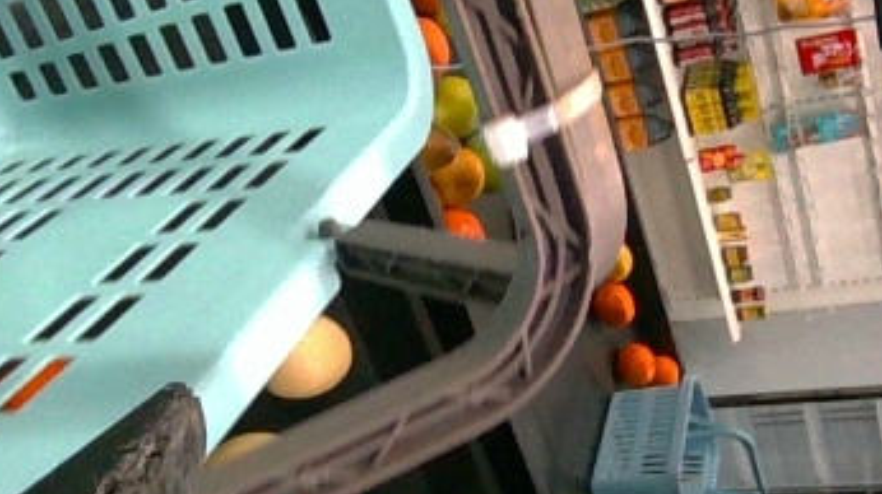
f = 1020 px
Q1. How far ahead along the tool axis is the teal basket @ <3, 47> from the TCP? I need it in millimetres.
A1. Approx. 326 millimeters.

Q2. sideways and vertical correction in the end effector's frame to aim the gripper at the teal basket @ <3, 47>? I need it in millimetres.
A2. Shift 222 millimeters to the left and 84 millimeters down.

